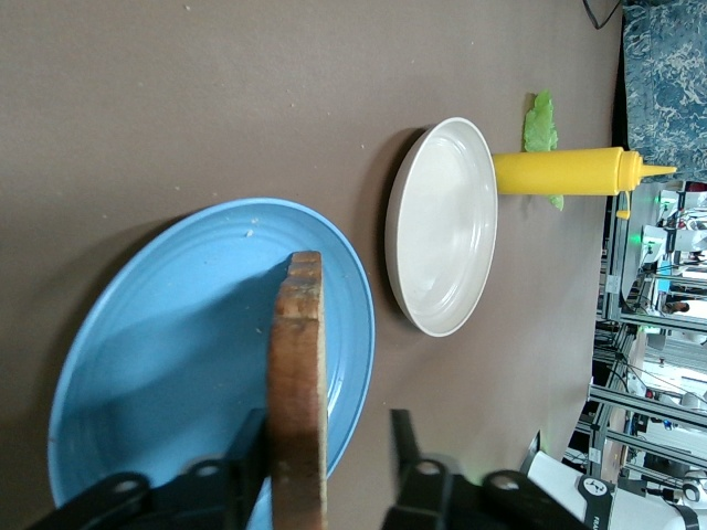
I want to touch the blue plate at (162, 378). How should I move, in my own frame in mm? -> Left by 83 mm, up by 7 mm, forward by 40 mm.
